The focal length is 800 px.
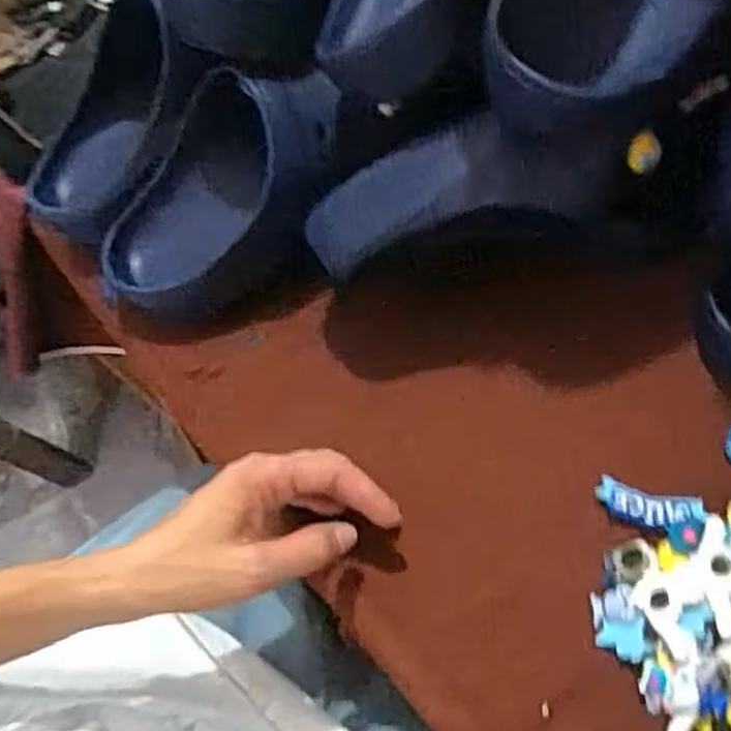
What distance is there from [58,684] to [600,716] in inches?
12.31

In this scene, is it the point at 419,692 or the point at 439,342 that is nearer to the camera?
the point at 419,692

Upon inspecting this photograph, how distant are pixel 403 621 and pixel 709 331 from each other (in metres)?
0.25

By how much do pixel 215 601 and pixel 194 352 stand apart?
7.77 inches

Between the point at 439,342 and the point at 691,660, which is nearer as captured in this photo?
the point at 691,660

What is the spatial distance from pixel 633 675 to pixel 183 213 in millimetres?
392

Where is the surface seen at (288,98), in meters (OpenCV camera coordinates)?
(-0.041, -0.166, 0.496)

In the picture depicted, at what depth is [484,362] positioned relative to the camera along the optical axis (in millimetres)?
512

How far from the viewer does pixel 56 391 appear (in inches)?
53.46

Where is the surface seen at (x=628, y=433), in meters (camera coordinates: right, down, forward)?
(0.189, 0.048, 0.540)

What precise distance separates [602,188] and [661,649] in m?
0.25

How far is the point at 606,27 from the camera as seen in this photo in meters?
0.45

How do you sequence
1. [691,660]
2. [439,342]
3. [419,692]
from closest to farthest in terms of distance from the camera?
[691,660] < [419,692] < [439,342]

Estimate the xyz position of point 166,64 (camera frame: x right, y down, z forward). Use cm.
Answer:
(-11.6, -18.8, 51.0)

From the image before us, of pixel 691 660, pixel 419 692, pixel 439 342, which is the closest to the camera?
pixel 691 660

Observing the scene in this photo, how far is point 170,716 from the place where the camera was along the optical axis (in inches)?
19.62

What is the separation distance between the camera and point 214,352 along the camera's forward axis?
0.55 m

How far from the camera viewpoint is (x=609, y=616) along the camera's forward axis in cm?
42.2

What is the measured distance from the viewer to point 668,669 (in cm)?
39.0

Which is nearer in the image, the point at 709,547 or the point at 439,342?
the point at 709,547

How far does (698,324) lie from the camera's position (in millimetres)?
464

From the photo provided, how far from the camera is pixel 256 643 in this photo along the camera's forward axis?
1.876 ft

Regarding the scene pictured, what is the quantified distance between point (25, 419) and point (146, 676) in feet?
2.84
